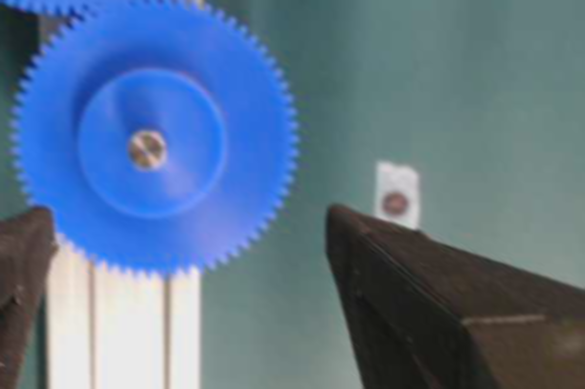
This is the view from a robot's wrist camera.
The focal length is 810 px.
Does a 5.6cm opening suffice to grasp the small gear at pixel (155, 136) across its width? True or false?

false

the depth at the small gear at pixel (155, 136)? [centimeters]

I'd estimate 25.8cm.

